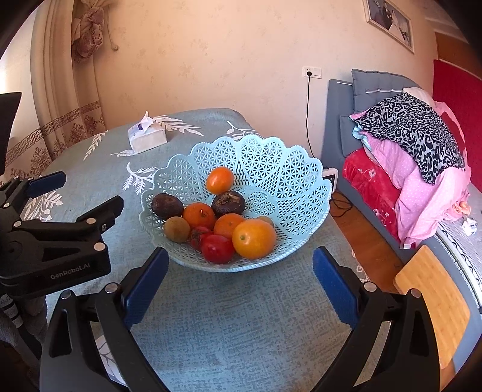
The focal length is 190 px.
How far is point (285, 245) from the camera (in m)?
0.165
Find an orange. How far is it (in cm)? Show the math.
Location: (253, 237)
Opposite edges: (232, 243), (276, 233)
Span in the image = √((276 - 232)² + (243 - 233)²) = 45 px
Real span ≈ 3.8 cm
Depth = focal length × real span / span in the image = 190 × 3.8 / 45 = 16.0 cm
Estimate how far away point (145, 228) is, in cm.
16.4
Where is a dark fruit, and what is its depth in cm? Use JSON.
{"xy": [166, 206], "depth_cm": 19.2}
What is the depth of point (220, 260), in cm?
15.6
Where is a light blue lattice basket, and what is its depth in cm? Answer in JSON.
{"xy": [280, 183], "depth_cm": 25.4}
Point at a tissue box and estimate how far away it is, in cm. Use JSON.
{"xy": [148, 134], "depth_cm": 39.6}
